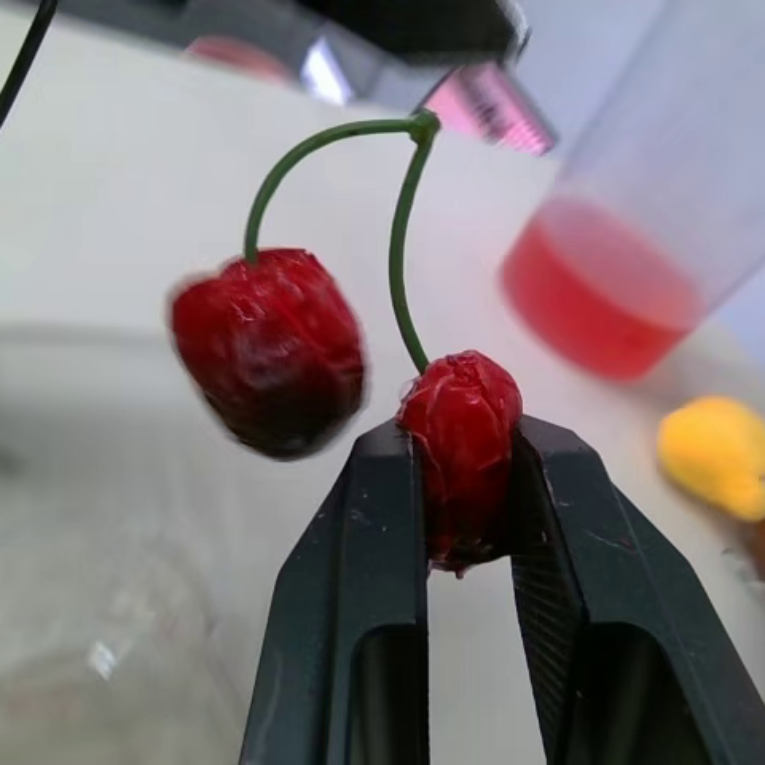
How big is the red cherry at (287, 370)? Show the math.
True size ≈ 2.8 cm
Endpoints: (226, 267), (327, 438)
Size in pixels = √((327 - 226)² + (438 - 267)²) = 199 px
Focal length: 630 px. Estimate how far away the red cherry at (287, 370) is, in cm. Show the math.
Depth = focal length × true size / size in pixels = 630 × 2.8 / 199 = 8.9 cm
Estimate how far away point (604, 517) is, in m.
0.068
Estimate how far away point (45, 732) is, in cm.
20.2
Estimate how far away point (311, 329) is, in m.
0.087
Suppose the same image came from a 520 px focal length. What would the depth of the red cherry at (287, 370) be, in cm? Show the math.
Depth = focal length × true size / size in pixels = 520 × 2.8 / 199 = 7.3 cm
